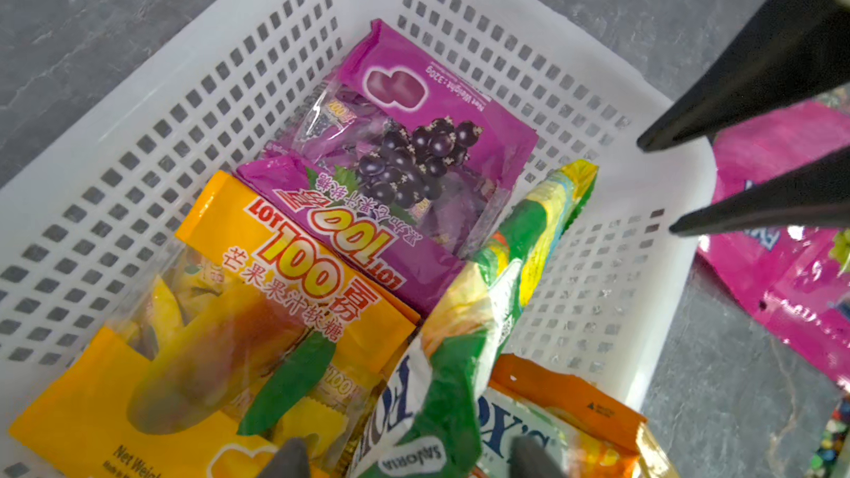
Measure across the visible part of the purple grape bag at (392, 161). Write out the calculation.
True size ≈ 12.5 cm
Opposite edges: (330, 246), (456, 76)
Apparent size = √((456 − 330)² + (246 − 76)²) = 212 px
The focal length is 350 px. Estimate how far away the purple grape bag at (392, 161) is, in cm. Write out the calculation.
Depth = focal length × true size / apparent size = 350 × 12.5 / 212 = 20.6 cm
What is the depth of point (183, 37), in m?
0.171
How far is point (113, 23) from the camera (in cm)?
28.3
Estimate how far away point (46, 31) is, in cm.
27.2
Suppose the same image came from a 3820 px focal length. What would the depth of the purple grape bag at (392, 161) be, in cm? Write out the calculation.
Depth = focal length × true size / apparent size = 3820 × 12.5 / 212 = 225.2 cm
